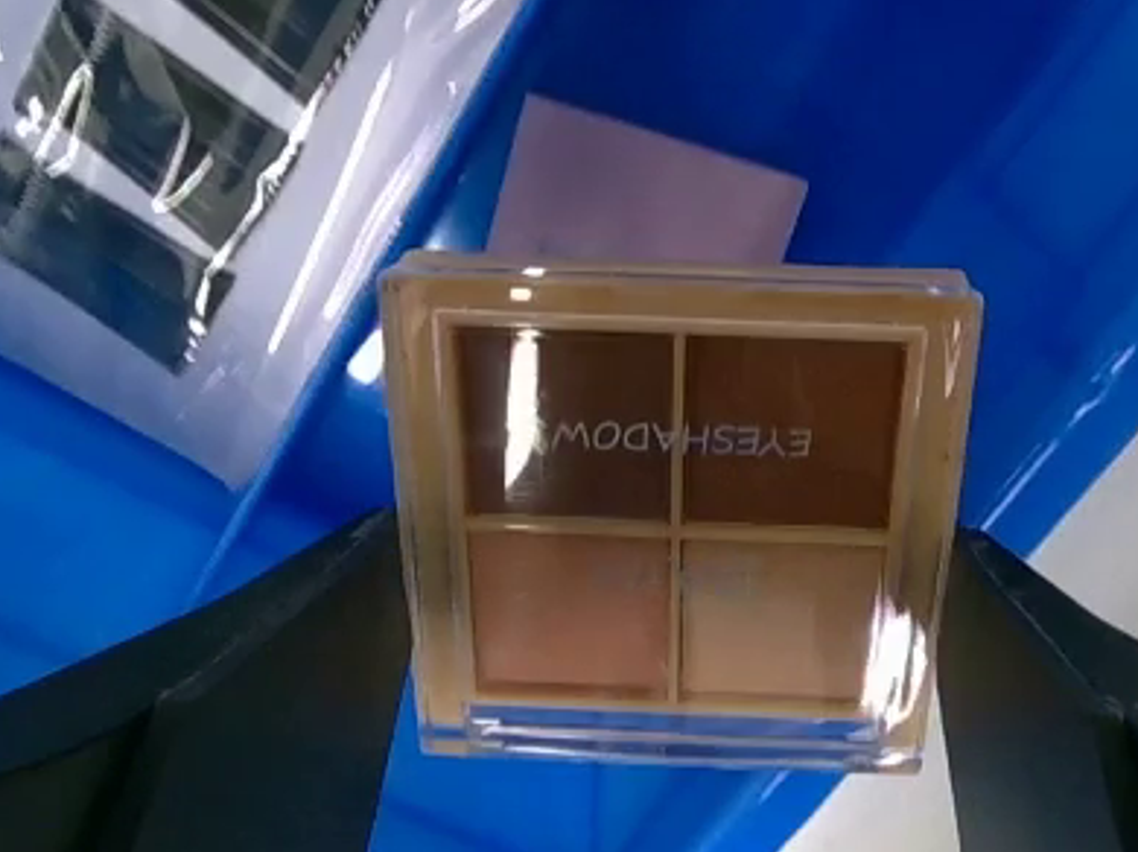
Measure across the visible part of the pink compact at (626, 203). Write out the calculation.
Physical size: about 5.0 cm
Edges: (506, 174), (790, 244)
Apparent size = sqrt((790 - 506)^2 + (244 - 174)^2) = 292 px
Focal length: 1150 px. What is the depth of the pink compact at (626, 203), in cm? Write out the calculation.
Depth = focal length * physical size / apparent size = 1150 * 5.0 / 292 = 19.7 cm
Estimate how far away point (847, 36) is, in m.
0.197
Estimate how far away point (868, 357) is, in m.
0.124
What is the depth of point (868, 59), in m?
0.199
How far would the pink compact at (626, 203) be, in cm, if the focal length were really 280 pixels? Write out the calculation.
Depth = focal length * physical size / apparent size = 280 * 5.0 / 292 = 4.8 cm
